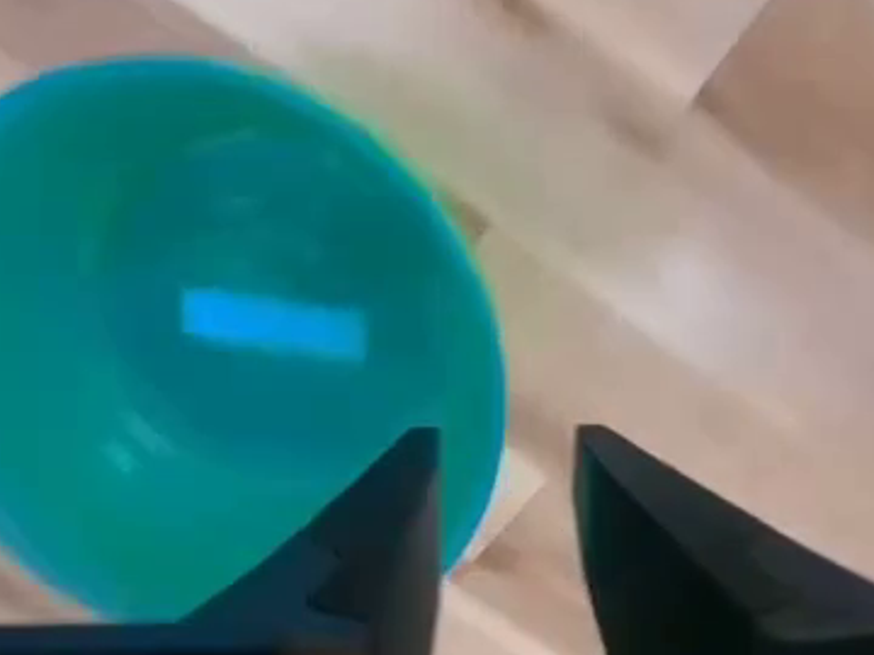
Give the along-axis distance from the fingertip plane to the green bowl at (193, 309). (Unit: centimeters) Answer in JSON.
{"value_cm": 6.8}

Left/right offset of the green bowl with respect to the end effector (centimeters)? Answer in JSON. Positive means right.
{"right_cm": -6.6}

